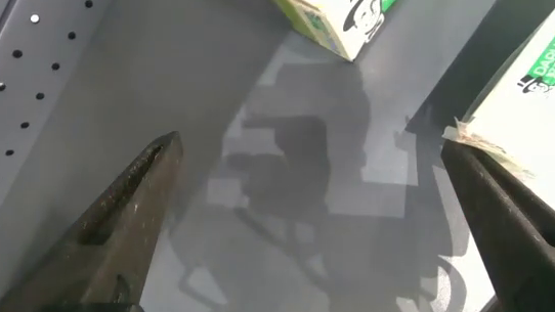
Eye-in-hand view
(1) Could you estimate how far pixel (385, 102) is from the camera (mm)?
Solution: It's about 165 mm away.
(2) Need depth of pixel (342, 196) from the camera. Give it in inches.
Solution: Looks like 6.6 in.
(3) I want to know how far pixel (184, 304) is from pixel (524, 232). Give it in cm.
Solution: It's about 18.1 cm.
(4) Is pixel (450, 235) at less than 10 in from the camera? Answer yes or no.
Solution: Yes
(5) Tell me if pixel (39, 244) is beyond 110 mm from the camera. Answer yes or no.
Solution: Yes
